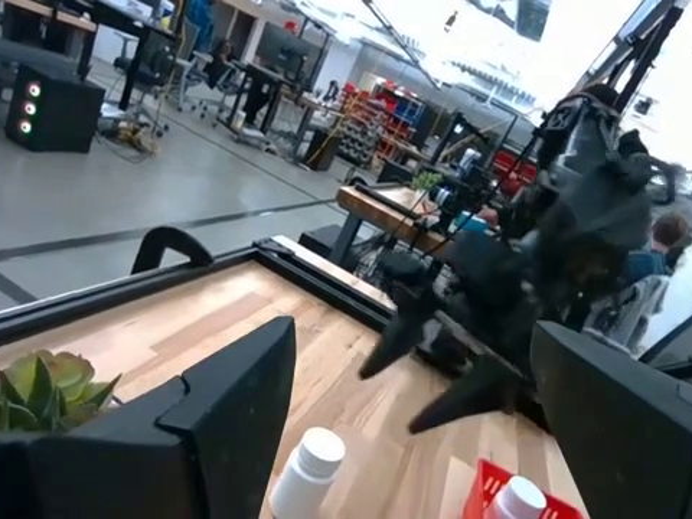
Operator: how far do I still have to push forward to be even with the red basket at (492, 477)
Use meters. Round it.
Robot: 0.26 m
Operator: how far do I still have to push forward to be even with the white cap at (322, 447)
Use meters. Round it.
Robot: 0.19 m
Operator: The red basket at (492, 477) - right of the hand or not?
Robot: yep
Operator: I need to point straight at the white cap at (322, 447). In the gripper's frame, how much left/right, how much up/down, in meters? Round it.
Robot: left: 0.05 m / down: 0.20 m
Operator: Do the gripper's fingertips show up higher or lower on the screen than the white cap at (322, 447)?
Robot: higher
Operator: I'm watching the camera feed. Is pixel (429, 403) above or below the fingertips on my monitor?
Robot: below
